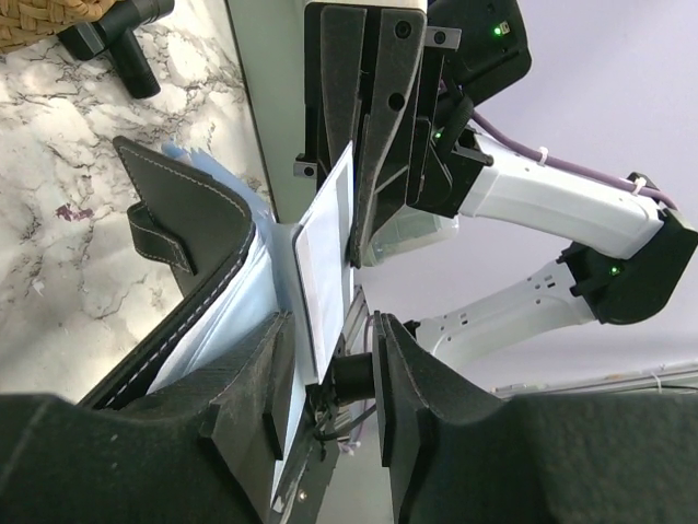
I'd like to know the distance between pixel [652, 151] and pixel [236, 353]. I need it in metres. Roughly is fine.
Straight line: 0.83 metres.
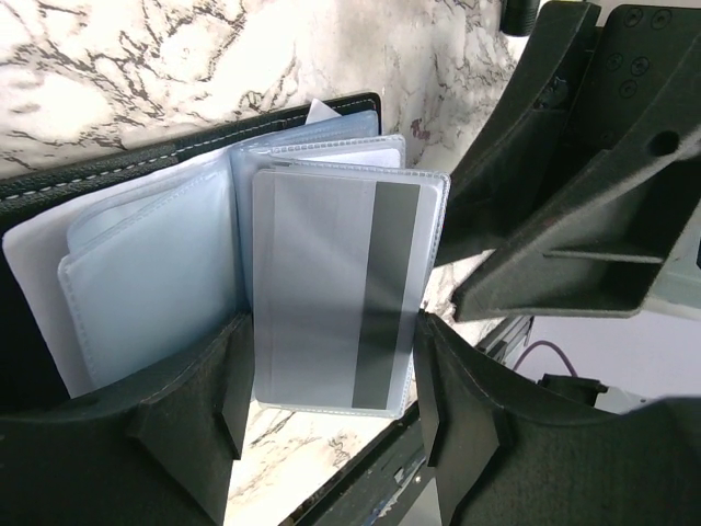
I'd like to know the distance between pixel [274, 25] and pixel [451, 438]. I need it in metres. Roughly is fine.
Straight line: 0.13 metres.
